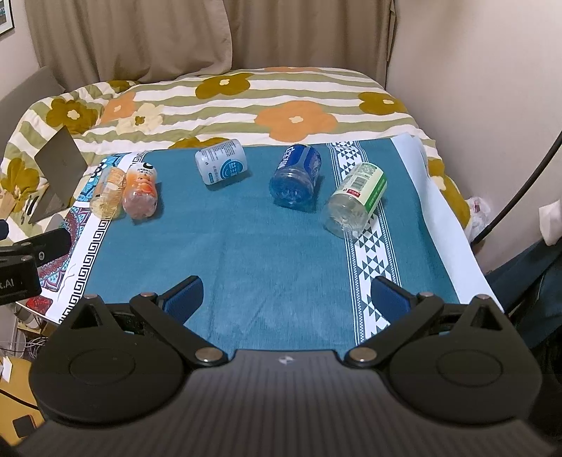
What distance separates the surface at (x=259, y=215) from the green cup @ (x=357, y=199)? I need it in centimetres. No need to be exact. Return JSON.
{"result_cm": 15}
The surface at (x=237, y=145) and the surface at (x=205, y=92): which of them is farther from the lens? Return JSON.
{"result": "surface at (x=205, y=92)"}
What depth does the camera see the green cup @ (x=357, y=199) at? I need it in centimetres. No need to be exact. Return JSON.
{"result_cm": 33}
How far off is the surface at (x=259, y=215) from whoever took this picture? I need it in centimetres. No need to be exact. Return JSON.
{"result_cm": 40}
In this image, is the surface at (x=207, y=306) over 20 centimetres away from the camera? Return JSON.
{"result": true}
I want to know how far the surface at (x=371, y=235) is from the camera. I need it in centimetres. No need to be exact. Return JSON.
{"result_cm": 37}
